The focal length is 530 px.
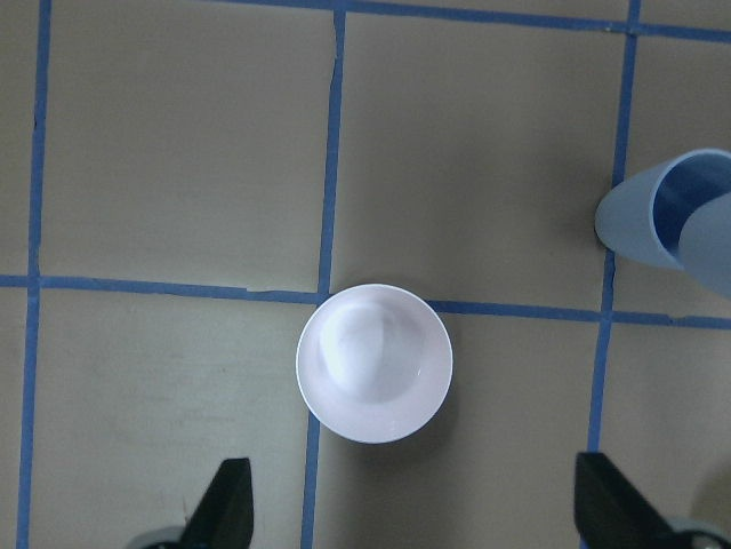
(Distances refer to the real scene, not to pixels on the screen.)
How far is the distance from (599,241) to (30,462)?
0.516m

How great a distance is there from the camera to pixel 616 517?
120 mm

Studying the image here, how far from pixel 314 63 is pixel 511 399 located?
32.6cm

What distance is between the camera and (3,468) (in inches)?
17.53

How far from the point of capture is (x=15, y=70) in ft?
1.415

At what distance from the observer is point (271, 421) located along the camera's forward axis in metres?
0.449

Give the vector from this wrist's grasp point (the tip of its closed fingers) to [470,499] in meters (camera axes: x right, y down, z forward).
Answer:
(0.075, 0.133, 0.294)

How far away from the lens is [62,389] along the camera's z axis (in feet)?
1.457

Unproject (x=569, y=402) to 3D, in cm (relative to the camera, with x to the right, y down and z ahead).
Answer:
(17.2, 10.7, 45.3)

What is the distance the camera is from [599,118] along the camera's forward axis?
443 millimetres

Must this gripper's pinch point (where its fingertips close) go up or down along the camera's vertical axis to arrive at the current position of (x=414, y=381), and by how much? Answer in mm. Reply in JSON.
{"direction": "down", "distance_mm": 30}

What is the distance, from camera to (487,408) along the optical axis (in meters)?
0.452

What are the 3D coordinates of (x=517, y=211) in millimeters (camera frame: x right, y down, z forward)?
(125, -55, 445)

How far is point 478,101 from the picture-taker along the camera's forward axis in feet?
1.444

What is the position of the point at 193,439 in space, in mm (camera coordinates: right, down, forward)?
(-148, 138, 448)

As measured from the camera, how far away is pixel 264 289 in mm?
444

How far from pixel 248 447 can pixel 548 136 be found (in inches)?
14.32

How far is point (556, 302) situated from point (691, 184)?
0.439ft

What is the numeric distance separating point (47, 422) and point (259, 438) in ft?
0.587

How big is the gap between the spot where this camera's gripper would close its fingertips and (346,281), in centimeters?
29.1

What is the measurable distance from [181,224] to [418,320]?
0.694ft

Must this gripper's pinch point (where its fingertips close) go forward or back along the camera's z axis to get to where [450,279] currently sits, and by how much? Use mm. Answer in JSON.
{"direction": "forward", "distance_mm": 286}
